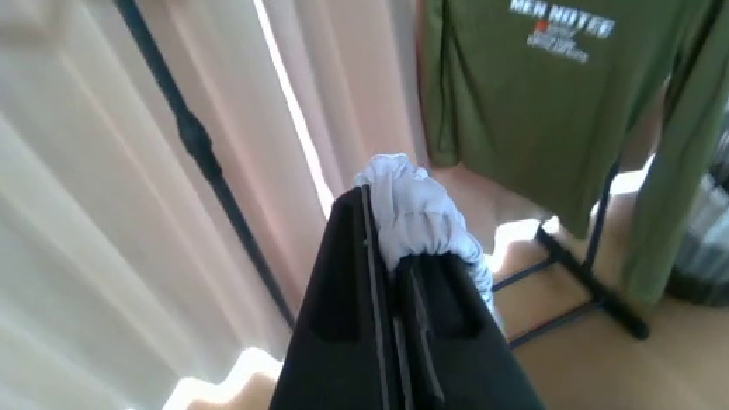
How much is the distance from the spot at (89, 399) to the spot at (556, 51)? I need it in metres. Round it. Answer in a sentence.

The spot at (89, 399) and the spot at (556, 51) sit about 1.21 metres from each other.

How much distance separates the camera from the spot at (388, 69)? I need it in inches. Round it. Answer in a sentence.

The spot at (388, 69) has a depth from the camera of 32 inches.

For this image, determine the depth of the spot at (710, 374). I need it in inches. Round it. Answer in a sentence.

Seen from the camera, the spot at (710, 374) lies at a depth of 39 inches.

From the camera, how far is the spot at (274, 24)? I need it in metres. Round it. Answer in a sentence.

From where the picture was taken, the spot at (274, 24) is about 0.67 metres away.

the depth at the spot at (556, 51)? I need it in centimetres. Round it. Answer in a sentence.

The range from the camera to the spot at (556, 51) is 68 centimetres.

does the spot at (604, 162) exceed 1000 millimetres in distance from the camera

No

